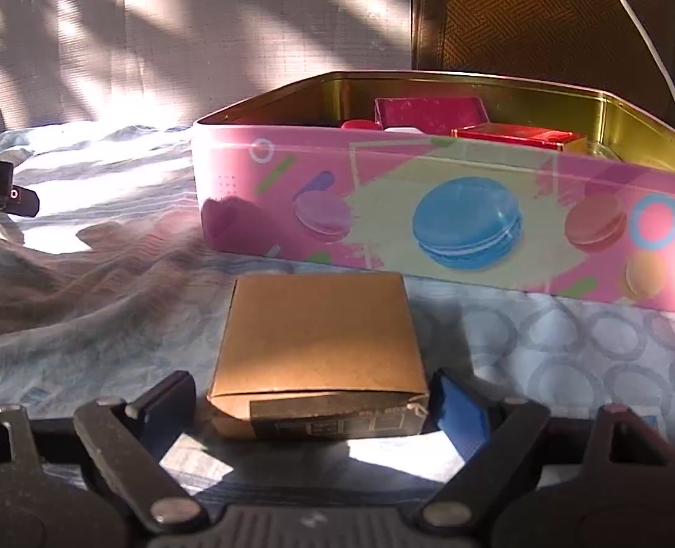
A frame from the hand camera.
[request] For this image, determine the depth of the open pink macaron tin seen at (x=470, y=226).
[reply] Maybe 196mm.
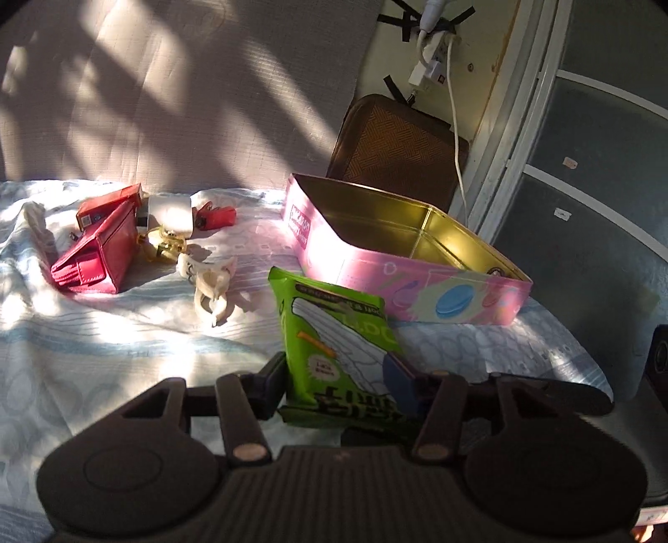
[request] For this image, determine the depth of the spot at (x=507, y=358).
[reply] Maybe 307mm.
